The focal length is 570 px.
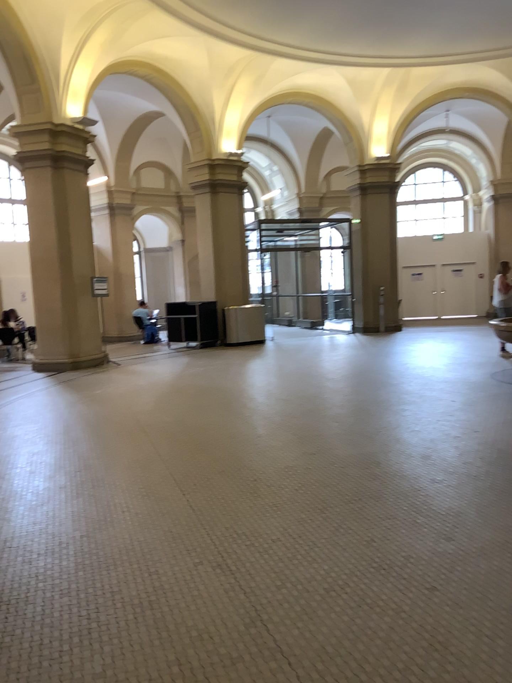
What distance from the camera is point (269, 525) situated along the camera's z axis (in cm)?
339

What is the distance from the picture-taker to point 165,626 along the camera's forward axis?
2424 mm

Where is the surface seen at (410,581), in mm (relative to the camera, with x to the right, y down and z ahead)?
(729, 1149, 2697)

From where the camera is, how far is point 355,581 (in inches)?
107

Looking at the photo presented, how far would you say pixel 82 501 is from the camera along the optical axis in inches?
155

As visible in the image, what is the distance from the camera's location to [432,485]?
3.92m

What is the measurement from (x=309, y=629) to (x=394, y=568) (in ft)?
2.19

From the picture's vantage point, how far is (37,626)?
8.11 feet

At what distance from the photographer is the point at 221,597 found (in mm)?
2629

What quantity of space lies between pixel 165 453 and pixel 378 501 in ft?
6.66

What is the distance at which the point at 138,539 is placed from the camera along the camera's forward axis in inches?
130

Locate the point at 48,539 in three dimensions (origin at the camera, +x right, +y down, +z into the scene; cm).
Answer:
(-124, 118, 336)

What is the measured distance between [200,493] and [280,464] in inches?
31.6

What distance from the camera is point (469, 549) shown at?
299cm

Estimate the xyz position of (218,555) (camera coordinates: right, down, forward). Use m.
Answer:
(-0.21, 1.15, 3.05)
